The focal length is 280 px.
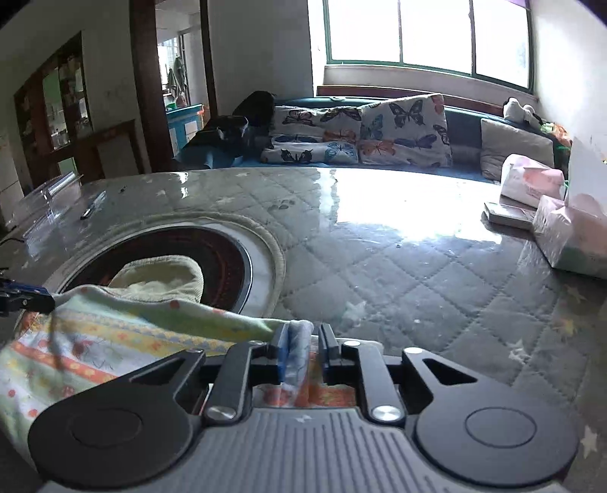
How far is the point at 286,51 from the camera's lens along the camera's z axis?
1601 millimetres

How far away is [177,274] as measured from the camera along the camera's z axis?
23.1 centimetres

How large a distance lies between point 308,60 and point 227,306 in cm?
203.6

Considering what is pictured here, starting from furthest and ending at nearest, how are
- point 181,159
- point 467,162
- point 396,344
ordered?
point 467,162 → point 181,159 → point 396,344

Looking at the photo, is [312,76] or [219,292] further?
[312,76]

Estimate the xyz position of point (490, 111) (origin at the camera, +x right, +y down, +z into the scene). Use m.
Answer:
(1.530, -1.246, 1.693)

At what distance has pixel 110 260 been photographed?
285 millimetres

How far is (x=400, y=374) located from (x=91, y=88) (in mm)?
3545

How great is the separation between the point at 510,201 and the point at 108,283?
57.1cm

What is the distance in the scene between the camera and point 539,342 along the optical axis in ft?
0.507

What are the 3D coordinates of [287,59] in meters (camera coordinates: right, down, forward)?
(-0.122, -1.463, 1.640)

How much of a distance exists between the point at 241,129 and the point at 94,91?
7.516 ft

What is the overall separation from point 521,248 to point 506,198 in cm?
16.4

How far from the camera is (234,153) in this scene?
1456 millimetres

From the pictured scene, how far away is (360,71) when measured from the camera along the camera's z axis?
6.761 feet

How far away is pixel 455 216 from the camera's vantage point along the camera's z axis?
1.038ft

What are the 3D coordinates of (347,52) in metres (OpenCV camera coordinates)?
(0.408, -1.978, 2.087)

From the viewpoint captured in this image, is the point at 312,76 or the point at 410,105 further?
the point at 312,76

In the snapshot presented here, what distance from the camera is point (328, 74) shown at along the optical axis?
2.137 m

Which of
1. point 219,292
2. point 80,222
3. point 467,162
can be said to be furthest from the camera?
point 467,162

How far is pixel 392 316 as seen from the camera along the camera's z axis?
0.640 feet

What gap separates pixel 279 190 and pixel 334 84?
2.352m

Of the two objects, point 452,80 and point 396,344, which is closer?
point 396,344
